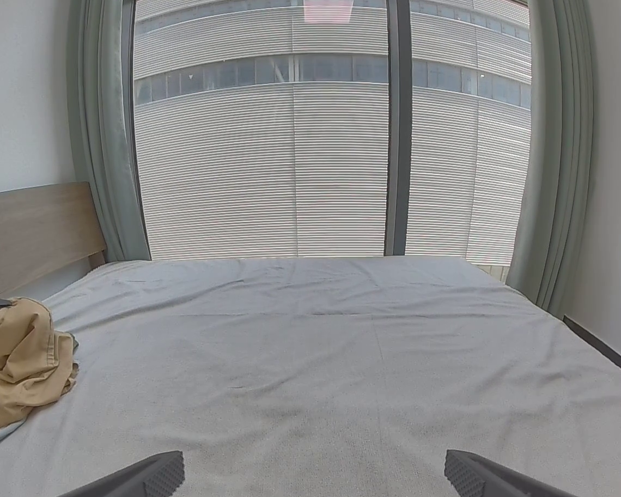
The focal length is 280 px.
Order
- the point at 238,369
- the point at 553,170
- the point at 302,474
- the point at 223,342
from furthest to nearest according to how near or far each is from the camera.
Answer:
the point at 553,170, the point at 223,342, the point at 238,369, the point at 302,474

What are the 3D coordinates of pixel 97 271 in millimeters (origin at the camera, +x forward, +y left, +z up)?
(1261, 1102, -67)

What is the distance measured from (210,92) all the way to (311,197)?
79.5 cm

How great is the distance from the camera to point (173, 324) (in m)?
0.709

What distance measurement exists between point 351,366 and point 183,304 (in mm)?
585

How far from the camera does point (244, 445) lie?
0.330m

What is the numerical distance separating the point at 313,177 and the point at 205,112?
68.6 cm

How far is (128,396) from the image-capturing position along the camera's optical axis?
425 mm

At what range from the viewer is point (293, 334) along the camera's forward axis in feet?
2.129

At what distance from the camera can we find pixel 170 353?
57.1cm

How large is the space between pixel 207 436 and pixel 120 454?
14.3 centimetres

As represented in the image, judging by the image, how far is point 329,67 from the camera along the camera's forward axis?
1408 mm

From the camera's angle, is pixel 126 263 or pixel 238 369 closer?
pixel 238 369

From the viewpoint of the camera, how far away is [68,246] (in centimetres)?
114.9

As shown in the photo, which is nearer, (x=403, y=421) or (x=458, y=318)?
(x=403, y=421)

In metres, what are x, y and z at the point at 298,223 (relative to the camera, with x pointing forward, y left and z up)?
(1.555, 0.063, 0.136)

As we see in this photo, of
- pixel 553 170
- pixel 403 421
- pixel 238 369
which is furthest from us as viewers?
pixel 553 170

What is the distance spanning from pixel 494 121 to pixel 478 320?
119.6cm

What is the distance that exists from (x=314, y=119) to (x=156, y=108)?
87.7 centimetres

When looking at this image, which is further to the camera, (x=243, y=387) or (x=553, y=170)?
(x=553, y=170)

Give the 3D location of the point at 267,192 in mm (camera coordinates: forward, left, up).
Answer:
(1528, 227, 302)

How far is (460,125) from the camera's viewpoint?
1.344 metres

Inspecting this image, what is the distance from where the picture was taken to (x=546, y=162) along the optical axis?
120.4 cm
